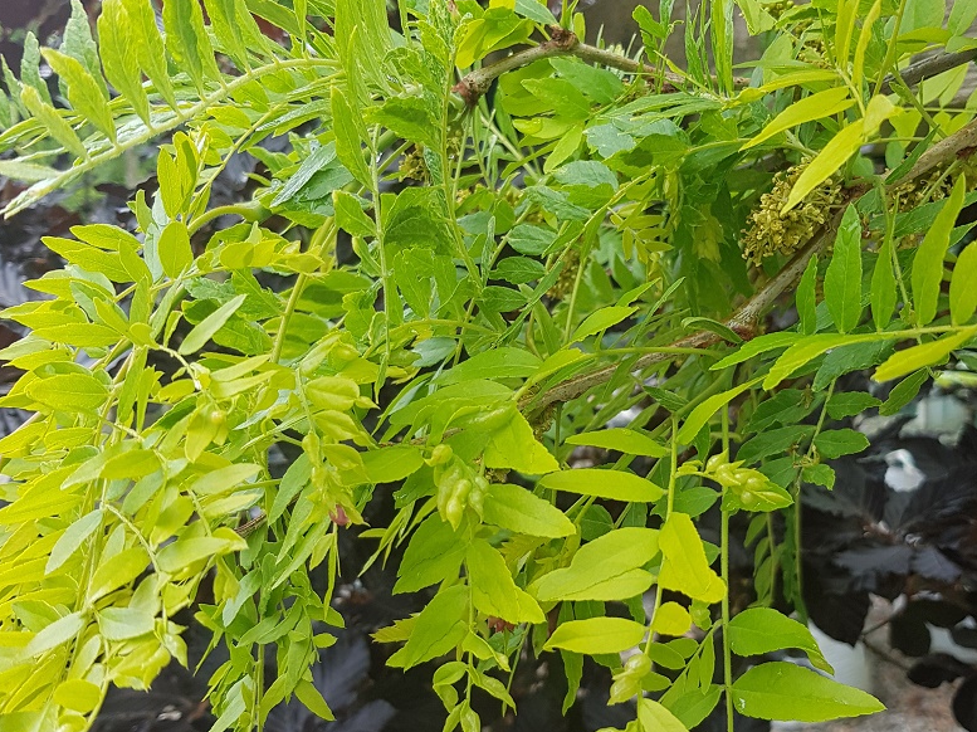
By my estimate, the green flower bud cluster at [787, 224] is 32.7 centimeters from the camera.
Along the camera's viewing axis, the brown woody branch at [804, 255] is 32.7 centimeters out.
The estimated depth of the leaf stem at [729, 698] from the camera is 28.5 centimeters.
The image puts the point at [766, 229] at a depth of 32.6 centimeters.
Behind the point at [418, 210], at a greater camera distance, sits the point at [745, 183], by 6.6 centimeters.
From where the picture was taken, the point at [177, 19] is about 26.6 centimeters away.
